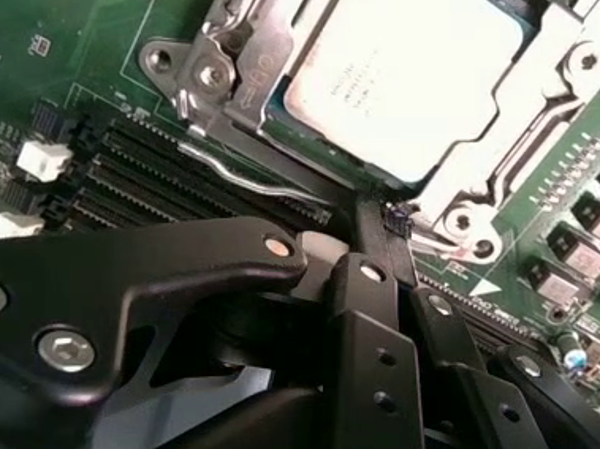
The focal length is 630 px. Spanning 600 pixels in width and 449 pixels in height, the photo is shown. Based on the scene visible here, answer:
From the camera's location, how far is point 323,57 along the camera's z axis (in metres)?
0.140

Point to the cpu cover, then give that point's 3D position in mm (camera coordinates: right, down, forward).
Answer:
(577, 79), at (63, -33, 141)

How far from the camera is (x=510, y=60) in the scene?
0.139 m

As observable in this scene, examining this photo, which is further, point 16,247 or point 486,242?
point 486,242

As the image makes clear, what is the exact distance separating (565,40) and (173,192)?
0.323 ft

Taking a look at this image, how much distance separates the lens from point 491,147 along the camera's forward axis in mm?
148

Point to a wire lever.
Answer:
[252,181]

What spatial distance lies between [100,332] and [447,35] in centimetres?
9.8

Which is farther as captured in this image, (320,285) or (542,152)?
(542,152)

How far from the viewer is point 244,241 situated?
109 millimetres

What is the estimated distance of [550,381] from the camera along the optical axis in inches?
4.46

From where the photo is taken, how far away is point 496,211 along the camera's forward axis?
157mm

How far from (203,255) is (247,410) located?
2.9 centimetres

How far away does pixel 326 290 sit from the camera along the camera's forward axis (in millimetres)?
115

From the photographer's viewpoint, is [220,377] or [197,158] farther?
[197,158]

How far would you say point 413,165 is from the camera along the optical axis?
0.149m

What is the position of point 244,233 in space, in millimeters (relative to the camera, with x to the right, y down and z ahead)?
(-10, 2, 111)

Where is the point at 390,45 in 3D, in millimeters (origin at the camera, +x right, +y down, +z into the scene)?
(20, -39, 138)

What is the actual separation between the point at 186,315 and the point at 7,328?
1.50 inches
